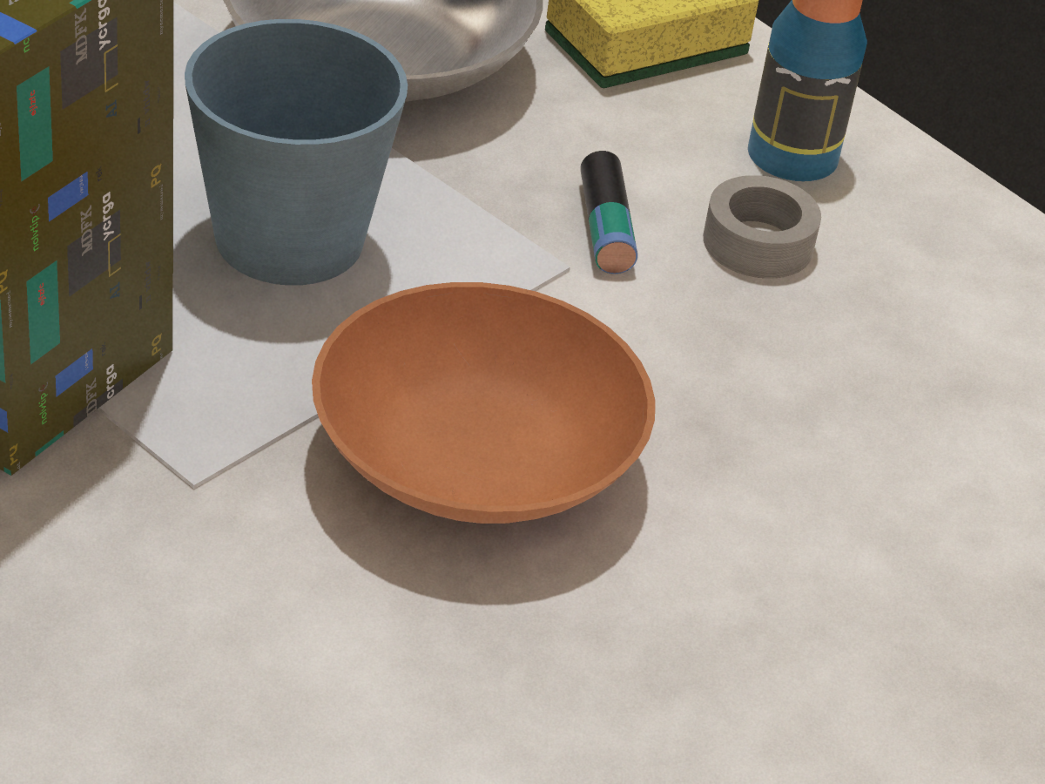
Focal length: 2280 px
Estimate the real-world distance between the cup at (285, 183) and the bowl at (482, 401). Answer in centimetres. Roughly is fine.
12 cm
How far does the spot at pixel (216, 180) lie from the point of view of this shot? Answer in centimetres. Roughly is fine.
91 cm
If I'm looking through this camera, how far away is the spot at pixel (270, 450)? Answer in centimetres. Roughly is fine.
87 cm
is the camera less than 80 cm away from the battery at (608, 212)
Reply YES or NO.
NO
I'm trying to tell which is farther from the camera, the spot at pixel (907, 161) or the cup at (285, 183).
the spot at pixel (907, 161)
